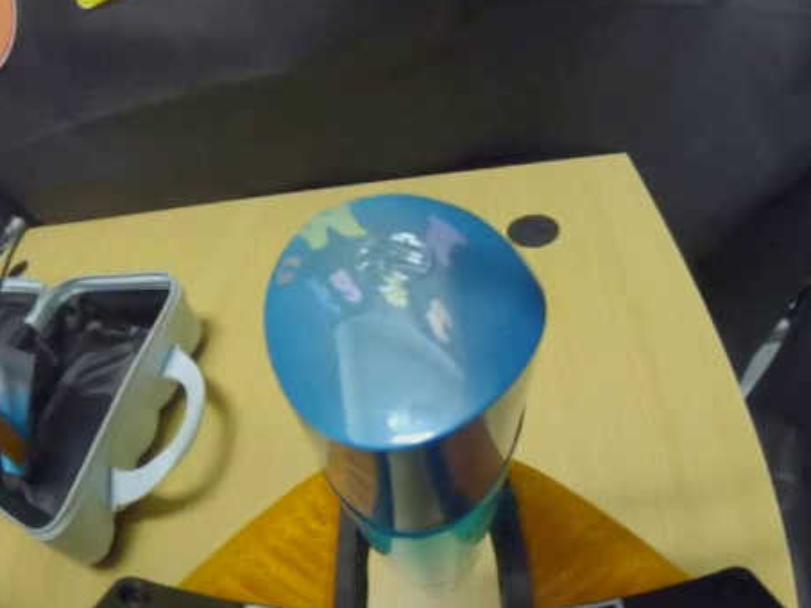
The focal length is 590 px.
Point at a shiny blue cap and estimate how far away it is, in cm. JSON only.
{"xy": [403, 322], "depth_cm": 7.1}
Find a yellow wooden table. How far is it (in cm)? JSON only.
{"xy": [657, 408], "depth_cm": 42.5}
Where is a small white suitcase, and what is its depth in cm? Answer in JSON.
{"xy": [120, 455], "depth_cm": 42.0}
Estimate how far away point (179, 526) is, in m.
0.406
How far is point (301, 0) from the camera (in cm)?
64.9
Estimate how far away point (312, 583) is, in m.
0.093
